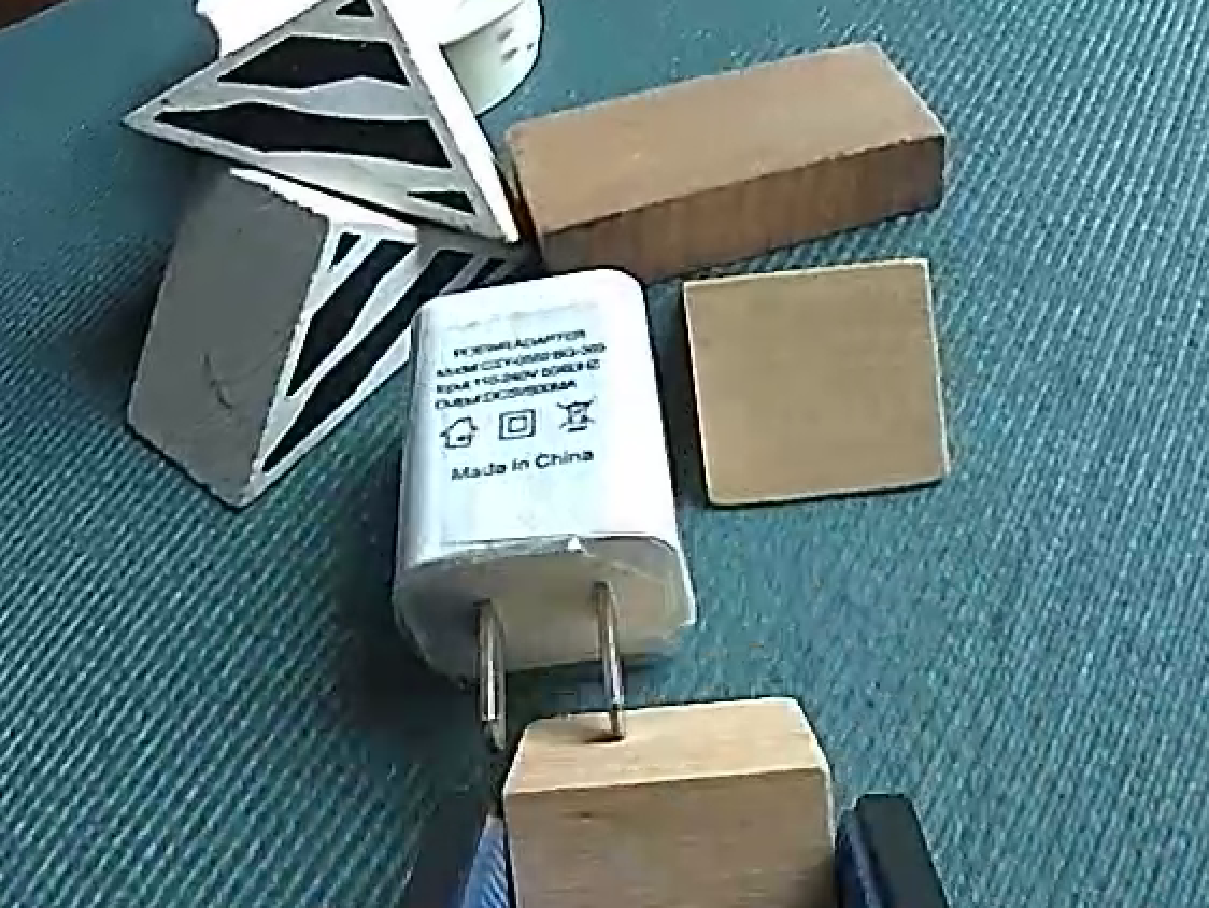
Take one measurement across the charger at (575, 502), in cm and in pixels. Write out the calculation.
True span: about 2.9 cm
Edge pixels: (399, 532), (672, 486)
Span in the image = sqrt((672 - 399)^2 + (532 - 486)^2) = 277 px
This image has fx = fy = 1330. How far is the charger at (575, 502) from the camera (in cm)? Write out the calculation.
Distance from the camera = focal length * true span / span in the image = 1330 * 2.9 / 277 = 13.9 cm
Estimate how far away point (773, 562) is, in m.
0.155
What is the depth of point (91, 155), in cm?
22.7
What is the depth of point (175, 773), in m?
0.145
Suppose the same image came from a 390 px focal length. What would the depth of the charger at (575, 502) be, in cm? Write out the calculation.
Distance from the camera = focal length * true span / span in the image = 390 * 2.9 / 277 = 4.1 cm
